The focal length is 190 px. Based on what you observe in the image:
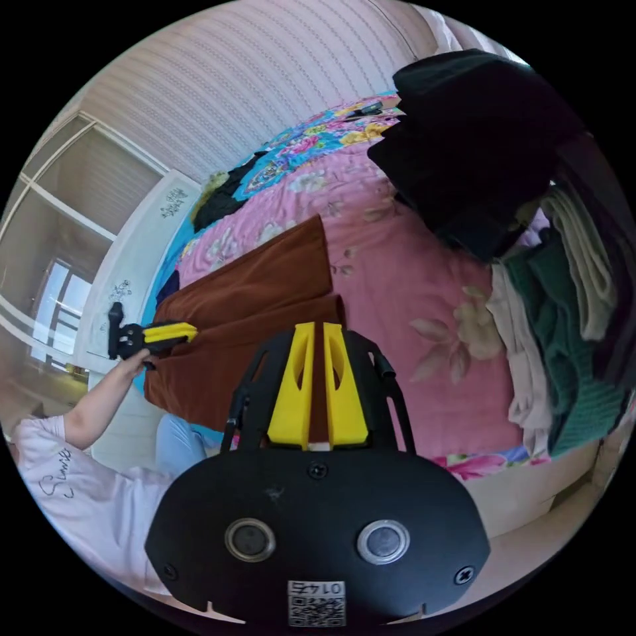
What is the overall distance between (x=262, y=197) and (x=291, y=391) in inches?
28.29

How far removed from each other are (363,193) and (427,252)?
8.27 inches

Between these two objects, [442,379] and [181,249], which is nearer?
[442,379]

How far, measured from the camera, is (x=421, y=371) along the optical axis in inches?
7.83

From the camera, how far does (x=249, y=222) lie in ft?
1.741

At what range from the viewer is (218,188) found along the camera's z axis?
0.889 m

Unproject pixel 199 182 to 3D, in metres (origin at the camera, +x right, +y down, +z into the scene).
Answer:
(-1.185, -1.409, 1.285)

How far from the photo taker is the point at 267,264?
39.4 centimetres

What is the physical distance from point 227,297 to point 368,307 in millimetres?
329

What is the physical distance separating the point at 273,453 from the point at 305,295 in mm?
271

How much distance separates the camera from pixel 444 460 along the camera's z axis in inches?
6.55

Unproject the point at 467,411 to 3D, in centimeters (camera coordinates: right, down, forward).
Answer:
(17.3, 10.0, 16.3)

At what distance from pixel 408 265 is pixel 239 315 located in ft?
1.108

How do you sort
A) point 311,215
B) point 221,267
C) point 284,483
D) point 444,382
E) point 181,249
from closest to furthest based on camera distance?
point 284,483 < point 444,382 < point 311,215 < point 221,267 < point 181,249

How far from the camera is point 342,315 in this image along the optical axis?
0.269m

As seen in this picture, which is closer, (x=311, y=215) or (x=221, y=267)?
(x=311, y=215)

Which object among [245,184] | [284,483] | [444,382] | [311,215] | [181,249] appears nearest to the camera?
[284,483]

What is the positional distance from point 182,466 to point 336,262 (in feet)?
2.313

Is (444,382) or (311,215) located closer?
(444,382)

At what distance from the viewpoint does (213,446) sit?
0.583 meters

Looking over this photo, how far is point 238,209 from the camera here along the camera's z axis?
0.633 metres

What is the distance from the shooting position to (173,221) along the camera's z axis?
1.137 metres

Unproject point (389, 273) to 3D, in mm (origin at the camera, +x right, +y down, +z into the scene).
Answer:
(102, -76, 255)
